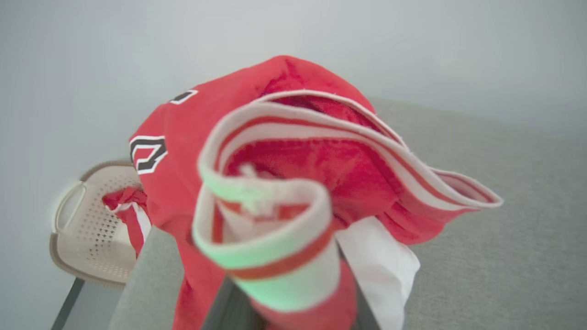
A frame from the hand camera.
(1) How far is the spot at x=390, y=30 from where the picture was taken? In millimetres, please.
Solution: 338
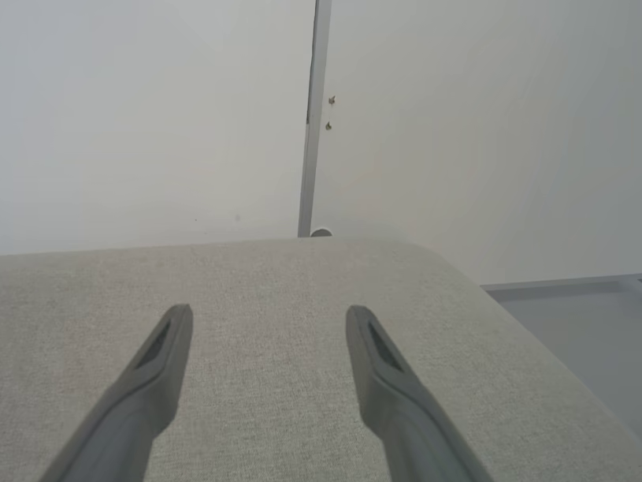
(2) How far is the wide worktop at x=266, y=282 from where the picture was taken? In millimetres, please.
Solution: 357
